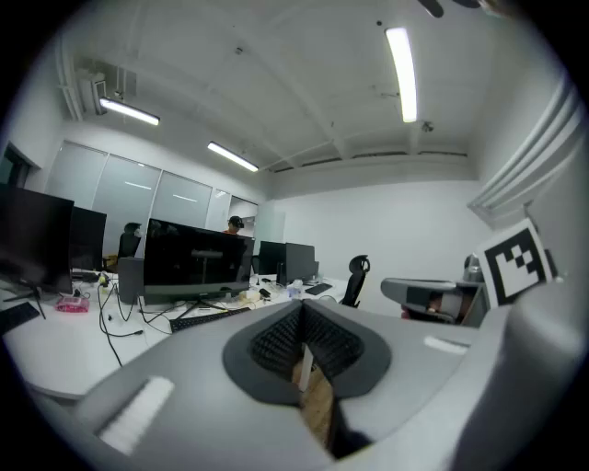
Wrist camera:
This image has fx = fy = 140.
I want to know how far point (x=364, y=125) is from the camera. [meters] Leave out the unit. 2.01
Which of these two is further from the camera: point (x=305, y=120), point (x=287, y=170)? point (x=287, y=170)
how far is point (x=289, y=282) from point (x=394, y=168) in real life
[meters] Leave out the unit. 2.82
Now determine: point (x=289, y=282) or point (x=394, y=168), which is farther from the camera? point (x=394, y=168)
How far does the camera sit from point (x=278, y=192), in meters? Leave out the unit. 4.05
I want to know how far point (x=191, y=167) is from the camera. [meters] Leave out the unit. 2.42
